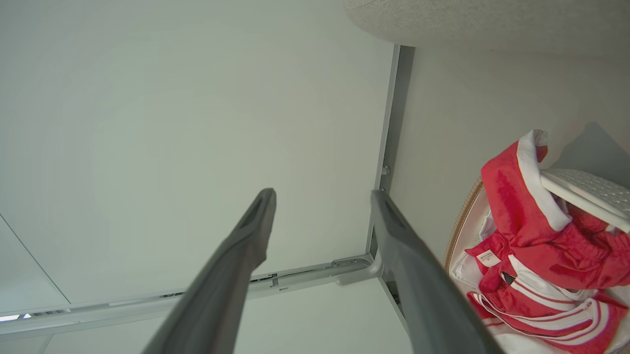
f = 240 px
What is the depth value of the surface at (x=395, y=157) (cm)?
89.4cm
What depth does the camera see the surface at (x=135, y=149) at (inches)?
25.9in
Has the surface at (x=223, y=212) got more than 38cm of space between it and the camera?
yes
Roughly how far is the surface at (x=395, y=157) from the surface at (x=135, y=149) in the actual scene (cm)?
83.9cm
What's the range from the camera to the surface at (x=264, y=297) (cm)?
90.4cm
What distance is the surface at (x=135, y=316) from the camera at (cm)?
84.0cm
